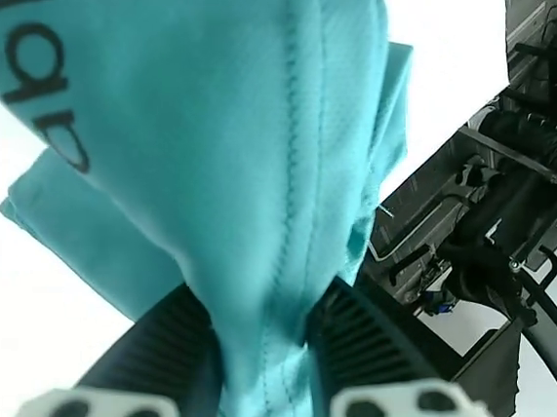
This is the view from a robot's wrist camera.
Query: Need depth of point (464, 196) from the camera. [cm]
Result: 217.3 centimetres, roughly.
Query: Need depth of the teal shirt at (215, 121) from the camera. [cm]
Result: 8.8 centimetres, roughly.
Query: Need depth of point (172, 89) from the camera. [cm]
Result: 8.9 centimetres, roughly.
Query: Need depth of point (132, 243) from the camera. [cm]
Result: 13.7 centimetres, roughly.
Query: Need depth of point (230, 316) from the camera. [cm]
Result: 10.5 centimetres, roughly.
